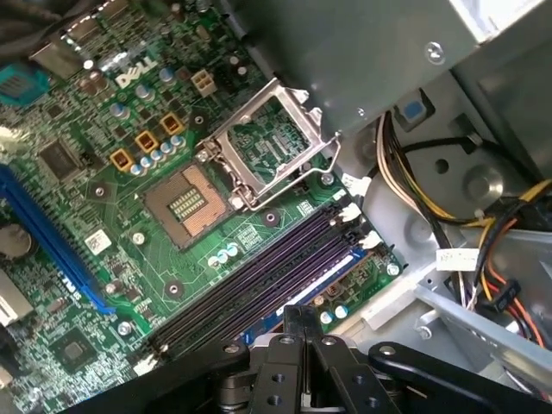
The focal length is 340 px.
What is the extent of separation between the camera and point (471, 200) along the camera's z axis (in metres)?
0.23

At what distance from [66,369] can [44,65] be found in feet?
0.59

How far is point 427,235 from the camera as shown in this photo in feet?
0.76

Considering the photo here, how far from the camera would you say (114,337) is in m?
0.21

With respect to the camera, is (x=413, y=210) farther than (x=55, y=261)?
Yes

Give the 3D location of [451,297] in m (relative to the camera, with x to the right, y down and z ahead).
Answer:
(0.117, 0.058, 0.227)

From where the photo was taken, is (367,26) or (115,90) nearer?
(367,26)

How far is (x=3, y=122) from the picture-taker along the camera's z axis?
203 millimetres

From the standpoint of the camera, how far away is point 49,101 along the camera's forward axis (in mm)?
204

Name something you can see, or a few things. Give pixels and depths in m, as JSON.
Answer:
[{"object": "ram", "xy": [319, 283], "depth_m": 0.189}]

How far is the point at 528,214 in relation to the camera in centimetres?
16.7

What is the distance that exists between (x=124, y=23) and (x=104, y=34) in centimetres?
1.4

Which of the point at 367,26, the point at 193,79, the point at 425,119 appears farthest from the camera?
the point at 425,119

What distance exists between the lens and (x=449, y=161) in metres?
0.23

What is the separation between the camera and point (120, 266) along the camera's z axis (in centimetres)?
20.8

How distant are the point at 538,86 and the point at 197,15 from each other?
0.653ft

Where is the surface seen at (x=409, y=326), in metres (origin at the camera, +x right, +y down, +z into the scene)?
(0.092, 0.080, 0.235)

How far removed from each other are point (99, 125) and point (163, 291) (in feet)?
0.36
